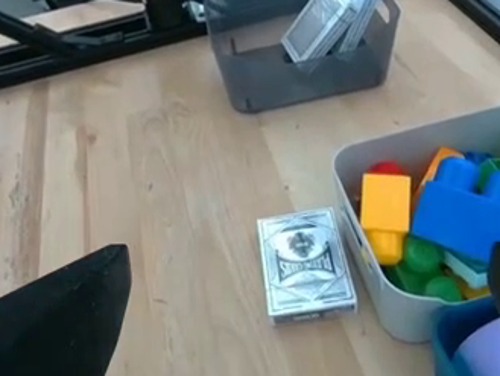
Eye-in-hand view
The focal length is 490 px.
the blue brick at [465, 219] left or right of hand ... Right
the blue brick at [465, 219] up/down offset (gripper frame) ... Down: 7.8 cm
